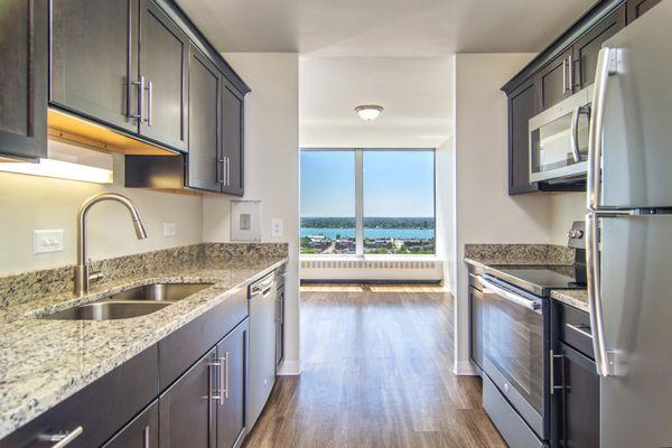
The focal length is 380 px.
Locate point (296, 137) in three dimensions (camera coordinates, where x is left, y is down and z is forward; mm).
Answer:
(324, -706, 3076)

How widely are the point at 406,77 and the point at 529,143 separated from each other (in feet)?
5.09

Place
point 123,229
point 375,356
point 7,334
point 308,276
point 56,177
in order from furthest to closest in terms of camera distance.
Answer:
point 308,276, point 375,356, point 123,229, point 56,177, point 7,334

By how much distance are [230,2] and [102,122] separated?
4.89 ft

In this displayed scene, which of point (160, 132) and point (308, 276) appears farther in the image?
point (308, 276)

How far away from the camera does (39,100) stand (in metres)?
1.03

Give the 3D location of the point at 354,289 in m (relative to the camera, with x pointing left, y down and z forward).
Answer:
(-0.33, 1.16, 6.66)

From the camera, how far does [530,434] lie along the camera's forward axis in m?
1.83

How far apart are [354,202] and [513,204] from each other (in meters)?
4.50

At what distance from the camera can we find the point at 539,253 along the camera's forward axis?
303 centimetres

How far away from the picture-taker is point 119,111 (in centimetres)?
141

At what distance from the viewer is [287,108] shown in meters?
3.08

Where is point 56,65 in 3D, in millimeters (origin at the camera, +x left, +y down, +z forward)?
(813, -461, 1100)

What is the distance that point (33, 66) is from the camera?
1.01 meters

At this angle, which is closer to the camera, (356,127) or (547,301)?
(547,301)

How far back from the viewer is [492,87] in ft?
10.1

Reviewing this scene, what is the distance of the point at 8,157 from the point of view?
0.94 metres

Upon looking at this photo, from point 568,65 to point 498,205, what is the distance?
3.88 ft

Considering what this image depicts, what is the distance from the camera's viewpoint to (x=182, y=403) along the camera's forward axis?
126 centimetres

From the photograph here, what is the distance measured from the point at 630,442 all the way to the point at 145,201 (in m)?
2.44

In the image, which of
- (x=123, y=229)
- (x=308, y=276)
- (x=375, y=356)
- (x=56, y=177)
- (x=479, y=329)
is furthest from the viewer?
(x=308, y=276)

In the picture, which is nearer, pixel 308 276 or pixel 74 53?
pixel 74 53

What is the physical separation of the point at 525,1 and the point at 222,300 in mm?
2506
